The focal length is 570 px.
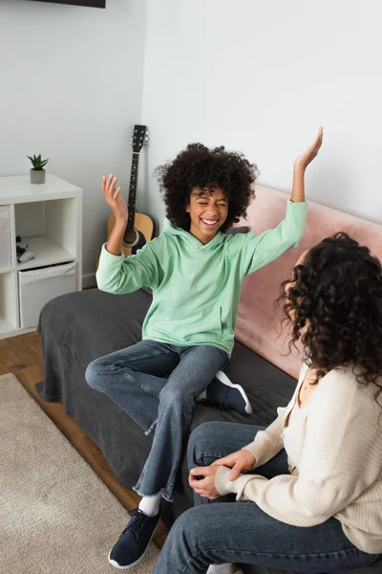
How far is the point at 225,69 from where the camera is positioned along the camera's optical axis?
2.52 meters

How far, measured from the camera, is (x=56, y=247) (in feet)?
9.45

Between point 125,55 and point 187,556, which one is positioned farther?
point 125,55

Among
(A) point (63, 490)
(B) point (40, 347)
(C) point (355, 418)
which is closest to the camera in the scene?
(C) point (355, 418)

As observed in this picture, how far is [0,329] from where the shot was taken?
8.86 feet

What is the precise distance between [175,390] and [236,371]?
35 centimetres

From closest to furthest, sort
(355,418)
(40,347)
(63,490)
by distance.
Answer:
(355,418)
(63,490)
(40,347)

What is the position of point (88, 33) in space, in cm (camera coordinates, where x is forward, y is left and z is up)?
(274, 50, 123)

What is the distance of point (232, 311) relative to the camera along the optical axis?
6.16ft

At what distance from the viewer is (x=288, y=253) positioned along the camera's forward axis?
2.01m

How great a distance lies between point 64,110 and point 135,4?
646mm

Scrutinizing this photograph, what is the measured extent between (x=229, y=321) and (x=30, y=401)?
912mm

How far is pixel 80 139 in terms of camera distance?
2920 millimetres

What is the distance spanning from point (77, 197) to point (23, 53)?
694 millimetres

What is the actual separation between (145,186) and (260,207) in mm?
1169

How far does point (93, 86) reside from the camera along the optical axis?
2859 millimetres

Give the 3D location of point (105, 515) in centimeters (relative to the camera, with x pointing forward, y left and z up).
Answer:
(175, 27, -71)

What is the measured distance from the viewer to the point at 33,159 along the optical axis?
2.68 metres

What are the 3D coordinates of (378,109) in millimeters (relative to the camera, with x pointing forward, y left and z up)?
(1931, -641, 605)

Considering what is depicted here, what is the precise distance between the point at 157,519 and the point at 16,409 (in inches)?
31.6

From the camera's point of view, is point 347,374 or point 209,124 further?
point 209,124

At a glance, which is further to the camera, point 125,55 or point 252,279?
point 125,55

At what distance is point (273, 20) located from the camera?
7.38ft
